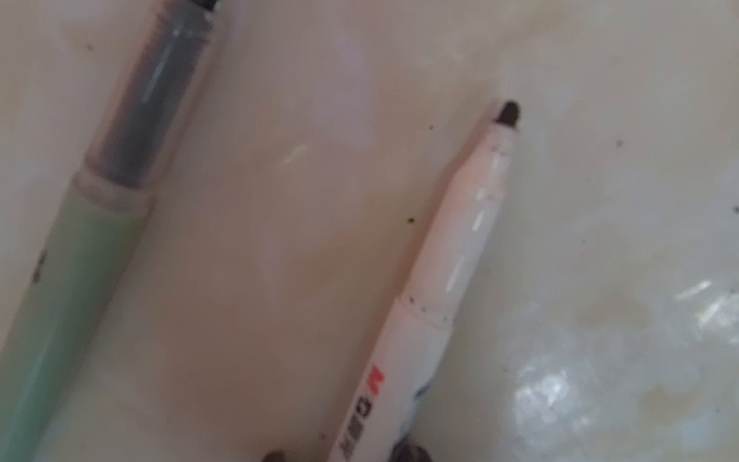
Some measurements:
The distance from the camera to pixel (589, 302) is 0.094 m.
Along the camera's viewing axis, pixel (318, 85) is 0.083 m out.
The estimated depth of pixel (263, 208) from the camera is 0.089 m.
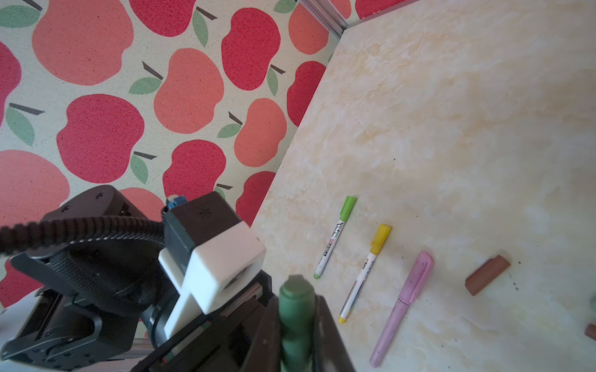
The distance from the camera to pixel (475, 222) is 0.243 m.
Along the camera's viewing axis, pixel (259, 350) is 0.067 m out.
The estimated depth of pixel (33, 180) from the camera is 0.460 m.
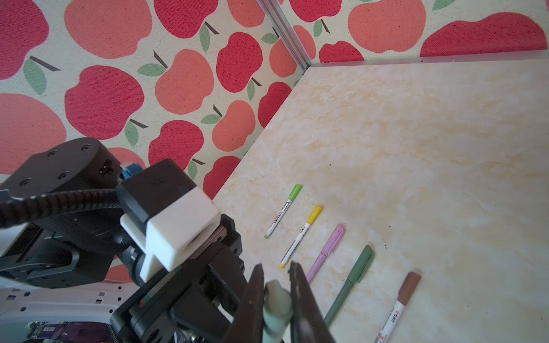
The distance from the camera to pixel (213, 94) is 0.638 m.
Along the camera's viewing axis, pixel (196, 154) is 0.676 m out.
The estimated depth of pixel (160, 44) from the camera is 0.522 m.
